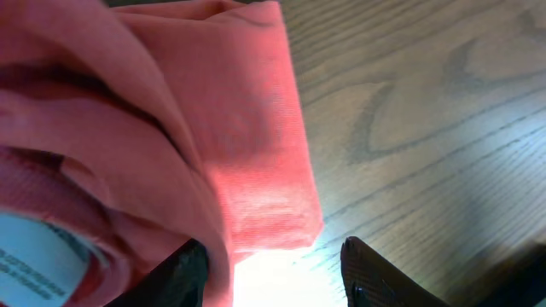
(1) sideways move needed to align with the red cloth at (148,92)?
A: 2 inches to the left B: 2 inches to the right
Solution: A
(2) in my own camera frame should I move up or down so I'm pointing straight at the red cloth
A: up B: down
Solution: A
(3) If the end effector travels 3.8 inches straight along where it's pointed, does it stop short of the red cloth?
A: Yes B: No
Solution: B
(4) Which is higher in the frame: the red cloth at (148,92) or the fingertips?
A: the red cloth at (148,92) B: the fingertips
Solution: A
